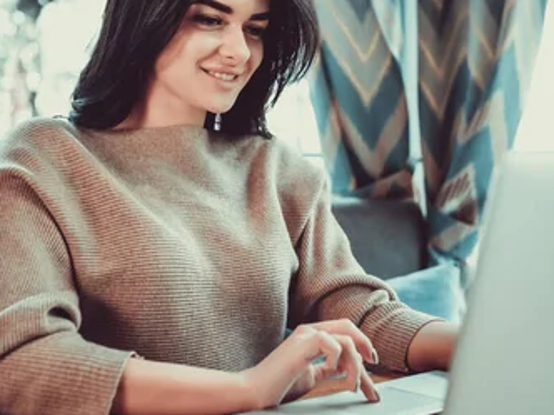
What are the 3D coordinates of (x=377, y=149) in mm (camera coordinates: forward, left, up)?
(2265, -247, 143)

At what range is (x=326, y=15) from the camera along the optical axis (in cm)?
222

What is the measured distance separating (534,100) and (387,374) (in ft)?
4.37

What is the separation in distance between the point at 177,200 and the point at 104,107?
19 cm

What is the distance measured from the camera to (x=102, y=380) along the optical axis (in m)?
0.92

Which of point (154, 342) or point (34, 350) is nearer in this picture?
point (34, 350)

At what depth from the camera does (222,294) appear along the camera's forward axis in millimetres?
1302

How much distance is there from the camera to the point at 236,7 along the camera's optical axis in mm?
1372

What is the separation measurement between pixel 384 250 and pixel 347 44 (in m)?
0.52

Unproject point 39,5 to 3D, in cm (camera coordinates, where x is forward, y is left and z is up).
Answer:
(217, 56, 47)

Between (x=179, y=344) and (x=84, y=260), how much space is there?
0.17 meters

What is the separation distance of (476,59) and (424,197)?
0.41 meters

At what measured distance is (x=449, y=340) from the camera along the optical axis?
1.18 metres

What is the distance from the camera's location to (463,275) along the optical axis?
2.21m

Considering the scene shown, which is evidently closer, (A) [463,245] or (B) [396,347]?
(B) [396,347]

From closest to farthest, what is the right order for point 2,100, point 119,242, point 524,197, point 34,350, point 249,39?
point 524,197, point 34,350, point 119,242, point 249,39, point 2,100

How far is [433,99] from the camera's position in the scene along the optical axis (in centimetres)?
229

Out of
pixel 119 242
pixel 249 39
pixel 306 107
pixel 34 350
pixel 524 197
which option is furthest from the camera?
pixel 306 107

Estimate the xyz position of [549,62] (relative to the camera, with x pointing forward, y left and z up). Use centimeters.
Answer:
(227, -67, 36)

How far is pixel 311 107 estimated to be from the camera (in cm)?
252

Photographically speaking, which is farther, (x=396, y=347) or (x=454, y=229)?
(x=454, y=229)

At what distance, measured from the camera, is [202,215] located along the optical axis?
4.39 feet

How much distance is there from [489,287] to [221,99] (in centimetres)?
87
